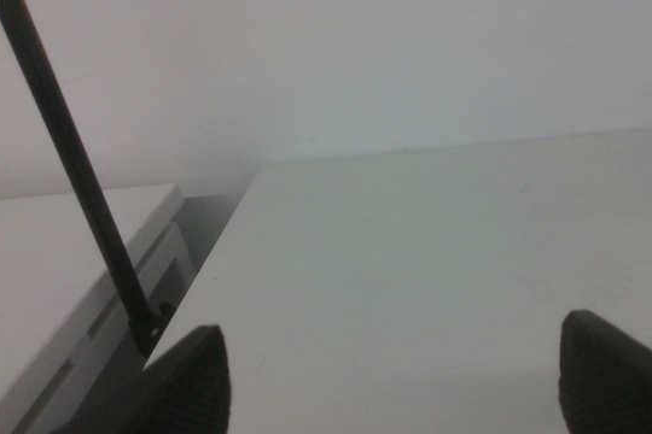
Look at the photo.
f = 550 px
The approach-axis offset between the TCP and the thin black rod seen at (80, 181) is 30.6 cm.
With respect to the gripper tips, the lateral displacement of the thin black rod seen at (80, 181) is 23.5 cm to the left.
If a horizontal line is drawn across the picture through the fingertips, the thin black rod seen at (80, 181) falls above it.
